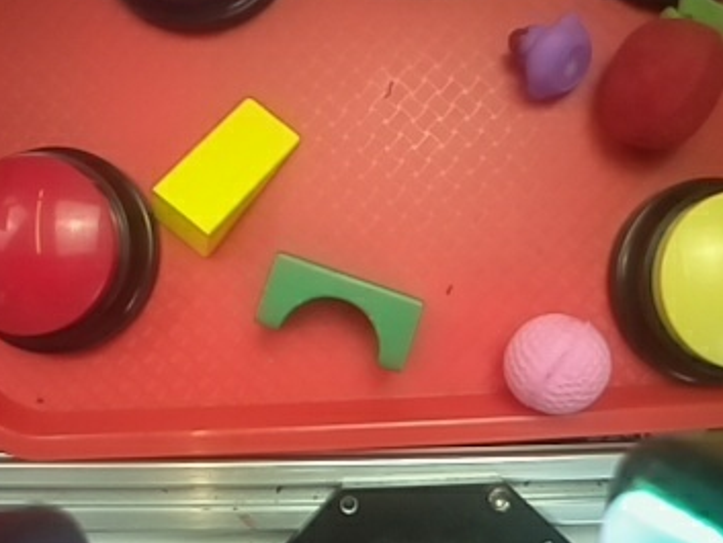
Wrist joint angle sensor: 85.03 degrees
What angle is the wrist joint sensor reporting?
The wrist joint sensor reports 85.03 degrees.
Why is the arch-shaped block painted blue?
It's green, not blue.
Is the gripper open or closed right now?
The gripper looks open, with its fingertips far apart at the bottom corners.
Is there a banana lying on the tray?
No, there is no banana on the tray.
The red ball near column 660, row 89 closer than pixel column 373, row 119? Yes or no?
yes
